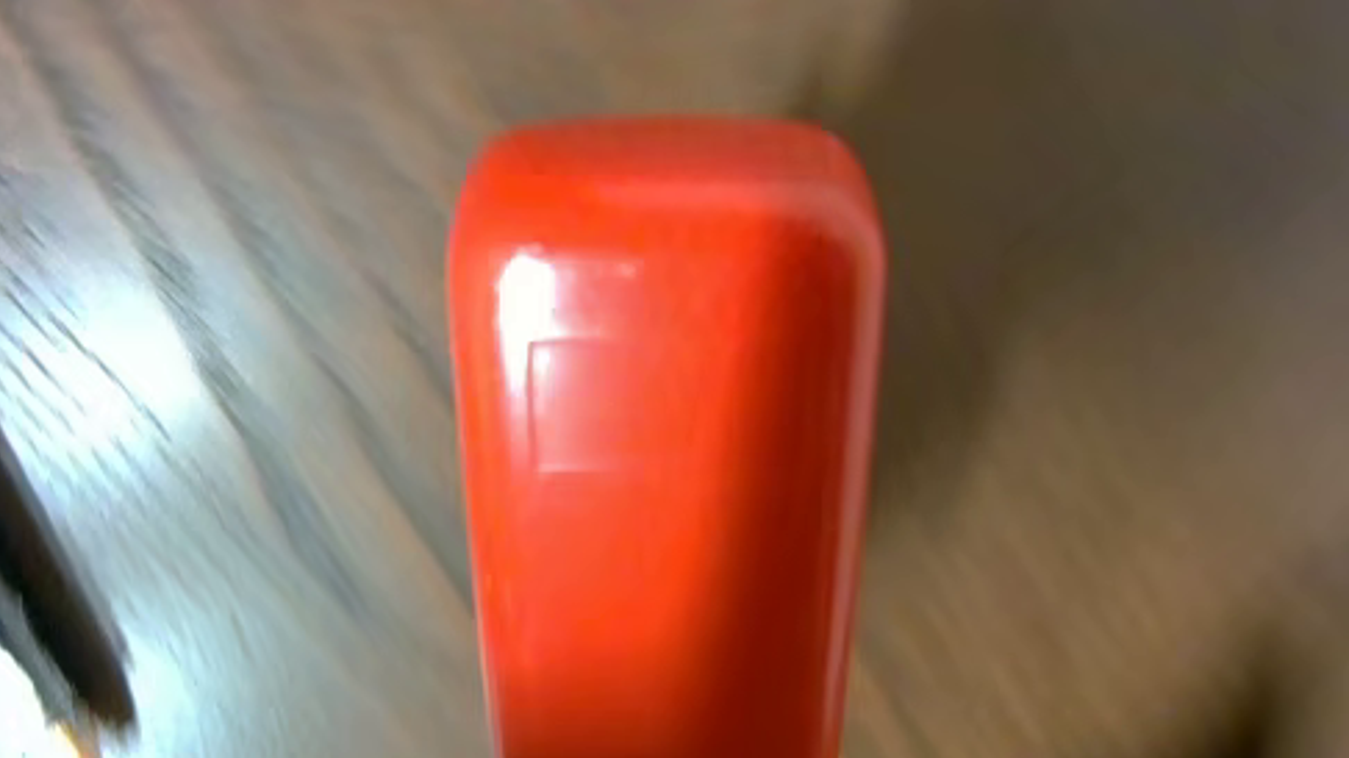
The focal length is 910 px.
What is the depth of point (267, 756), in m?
0.176
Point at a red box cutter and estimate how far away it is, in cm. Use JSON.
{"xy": [664, 265], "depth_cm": 5.0}
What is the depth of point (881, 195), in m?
0.155
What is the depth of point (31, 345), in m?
0.147
